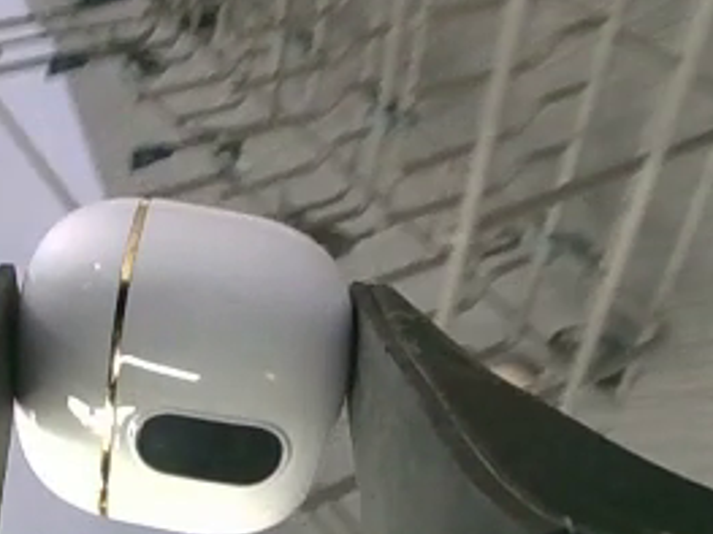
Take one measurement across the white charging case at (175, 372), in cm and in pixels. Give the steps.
Actual size: about 4.4 cm
Edge pixels: (147, 527), (205, 207)
Size in the image = sqrt((205 - 147)^2 + (527 - 207)^2) = 325 px
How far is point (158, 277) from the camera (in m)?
0.132
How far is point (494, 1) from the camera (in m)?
0.441
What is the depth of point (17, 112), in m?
0.956
